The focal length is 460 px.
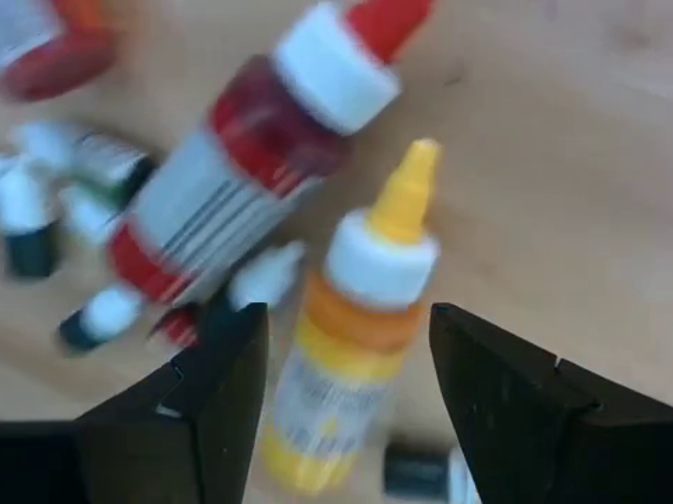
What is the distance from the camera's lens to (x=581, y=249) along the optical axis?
12.6cm

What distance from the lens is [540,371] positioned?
2.93 inches

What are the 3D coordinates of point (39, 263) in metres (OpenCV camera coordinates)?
(-0.115, 0.005, 0.170)

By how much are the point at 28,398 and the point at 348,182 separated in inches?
8.72

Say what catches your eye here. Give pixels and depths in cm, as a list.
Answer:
- yellow-orange tube (361, 322): 11.4 cm
- red tube (237, 156): 10.7 cm

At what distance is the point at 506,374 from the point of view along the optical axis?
8.0 centimetres

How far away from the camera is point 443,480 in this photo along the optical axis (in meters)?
0.159

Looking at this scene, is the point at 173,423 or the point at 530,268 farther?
the point at 530,268

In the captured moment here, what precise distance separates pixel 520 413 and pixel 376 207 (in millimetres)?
55

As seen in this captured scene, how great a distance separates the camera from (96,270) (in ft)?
0.592

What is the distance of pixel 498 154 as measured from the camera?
122 mm

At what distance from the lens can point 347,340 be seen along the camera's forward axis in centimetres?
11.6

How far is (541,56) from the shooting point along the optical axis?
0.360ft

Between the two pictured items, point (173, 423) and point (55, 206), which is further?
point (55, 206)

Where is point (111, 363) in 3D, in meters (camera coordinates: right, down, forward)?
(-0.103, 0.051, 0.204)

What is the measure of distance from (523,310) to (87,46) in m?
0.146

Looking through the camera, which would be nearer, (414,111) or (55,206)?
(414,111)
